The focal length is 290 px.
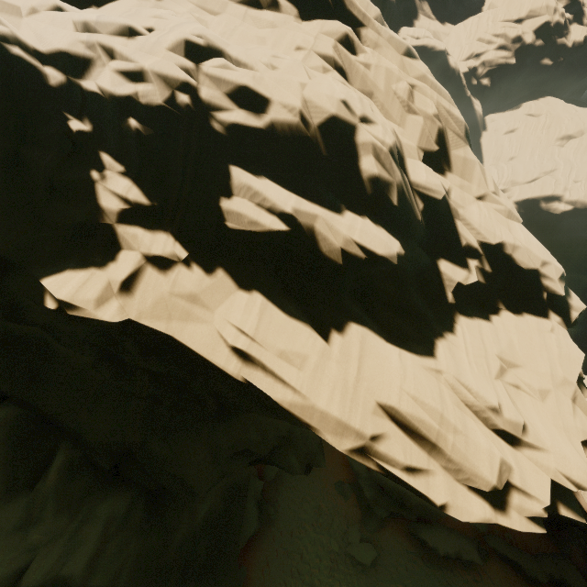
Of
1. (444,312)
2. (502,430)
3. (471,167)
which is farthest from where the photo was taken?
(471,167)

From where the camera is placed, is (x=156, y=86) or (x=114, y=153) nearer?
(x=156, y=86)

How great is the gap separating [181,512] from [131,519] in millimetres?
2054

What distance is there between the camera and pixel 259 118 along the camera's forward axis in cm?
836

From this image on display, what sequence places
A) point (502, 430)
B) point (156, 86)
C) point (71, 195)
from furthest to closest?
point (502, 430)
point (71, 195)
point (156, 86)

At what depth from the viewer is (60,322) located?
7957 millimetres

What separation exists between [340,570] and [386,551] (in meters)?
3.70

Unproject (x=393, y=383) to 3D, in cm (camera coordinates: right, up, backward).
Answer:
(282, -254, -824)

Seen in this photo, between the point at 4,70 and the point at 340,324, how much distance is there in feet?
36.8

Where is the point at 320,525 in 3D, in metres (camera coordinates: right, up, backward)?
(1.75, -15.02, -19.03)

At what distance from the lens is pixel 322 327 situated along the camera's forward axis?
29.1 ft

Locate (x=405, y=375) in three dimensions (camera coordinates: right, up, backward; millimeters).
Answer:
(3239, -2366, -8461)

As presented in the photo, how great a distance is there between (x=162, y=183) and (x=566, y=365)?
16041 millimetres

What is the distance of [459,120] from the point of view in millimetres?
13367

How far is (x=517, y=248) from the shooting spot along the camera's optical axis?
11.9m

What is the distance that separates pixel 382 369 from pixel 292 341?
271 cm

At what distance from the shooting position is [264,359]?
26.1 ft

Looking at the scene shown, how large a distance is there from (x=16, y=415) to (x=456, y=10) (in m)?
87.4

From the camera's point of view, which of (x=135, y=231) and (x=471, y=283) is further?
(x=471, y=283)

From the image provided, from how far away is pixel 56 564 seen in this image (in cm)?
830

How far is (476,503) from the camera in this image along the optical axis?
7.98 m

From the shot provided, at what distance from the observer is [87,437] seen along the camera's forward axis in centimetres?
996

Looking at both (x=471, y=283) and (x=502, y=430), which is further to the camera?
(x=471, y=283)
